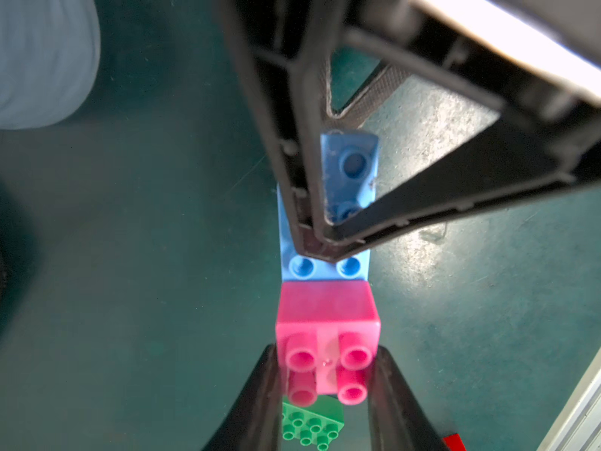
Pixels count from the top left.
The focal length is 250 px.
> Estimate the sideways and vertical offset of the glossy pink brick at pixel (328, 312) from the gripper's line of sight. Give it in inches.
0.0 to the left, then 1.1 up
